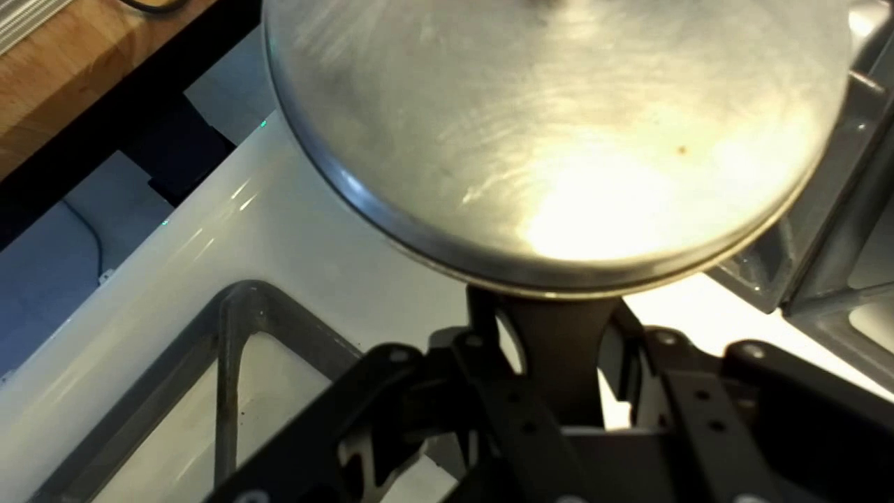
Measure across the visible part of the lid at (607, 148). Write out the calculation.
True size ≈ 12.0 cm
Edges: (304, 148), (821, 148)
Size in pixels = 821 - 304 = 517 px
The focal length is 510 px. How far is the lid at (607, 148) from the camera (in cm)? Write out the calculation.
Distance from the camera = focal length * true size / size in pixels = 510 * 12.0 / 517 = 11.8 cm
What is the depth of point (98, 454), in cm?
23.3
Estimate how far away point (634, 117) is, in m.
0.12
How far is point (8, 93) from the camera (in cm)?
37.2
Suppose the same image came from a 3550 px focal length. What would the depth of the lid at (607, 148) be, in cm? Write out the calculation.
Distance from the camera = focal length * true size / size in pixels = 3550 * 12.0 / 517 = 82.4 cm
